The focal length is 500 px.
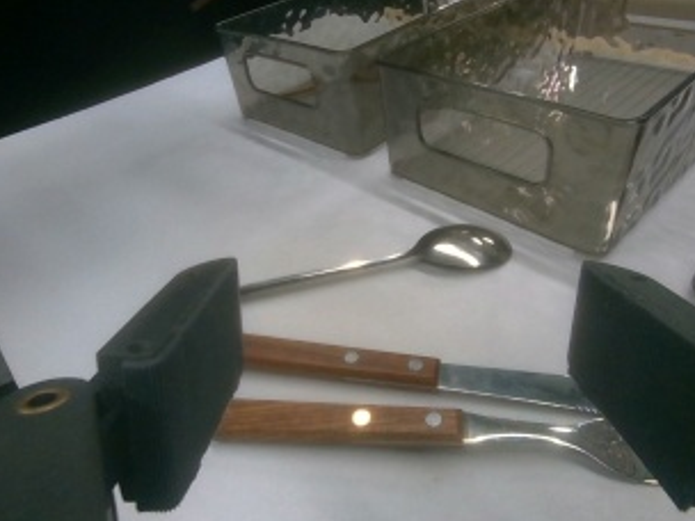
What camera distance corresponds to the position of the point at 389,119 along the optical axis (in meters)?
0.31

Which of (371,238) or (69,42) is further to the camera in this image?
(69,42)

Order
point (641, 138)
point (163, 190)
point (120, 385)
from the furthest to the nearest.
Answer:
point (163, 190)
point (641, 138)
point (120, 385)

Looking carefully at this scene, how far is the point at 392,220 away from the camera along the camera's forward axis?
0.30 meters

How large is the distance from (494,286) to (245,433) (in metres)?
0.14

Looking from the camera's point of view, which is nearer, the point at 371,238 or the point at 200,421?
the point at 200,421

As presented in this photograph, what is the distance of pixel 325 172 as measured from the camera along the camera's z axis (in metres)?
0.35

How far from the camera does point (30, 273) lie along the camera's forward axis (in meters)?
0.31

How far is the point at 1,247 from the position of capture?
33.2cm

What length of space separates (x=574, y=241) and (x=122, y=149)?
0.36 m

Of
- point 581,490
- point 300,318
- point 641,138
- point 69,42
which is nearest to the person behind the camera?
point 581,490

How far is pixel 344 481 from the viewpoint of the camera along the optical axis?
7.22 inches

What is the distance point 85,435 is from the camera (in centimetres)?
5.7

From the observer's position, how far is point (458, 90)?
0.833 feet

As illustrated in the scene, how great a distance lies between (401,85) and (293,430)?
19.7 centimetres

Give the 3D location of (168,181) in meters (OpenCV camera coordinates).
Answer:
(-0.132, -0.058, 0.370)

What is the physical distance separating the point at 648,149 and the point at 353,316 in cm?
15.6

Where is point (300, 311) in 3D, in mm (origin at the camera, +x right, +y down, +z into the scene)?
(-23, 26, 251)

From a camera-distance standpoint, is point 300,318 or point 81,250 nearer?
point 300,318

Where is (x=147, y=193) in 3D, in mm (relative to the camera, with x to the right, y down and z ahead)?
(-144, -49, 362)

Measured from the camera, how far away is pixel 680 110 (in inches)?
8.98

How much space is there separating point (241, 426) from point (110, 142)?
1.102 ft

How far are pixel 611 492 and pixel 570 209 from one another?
13.0cm
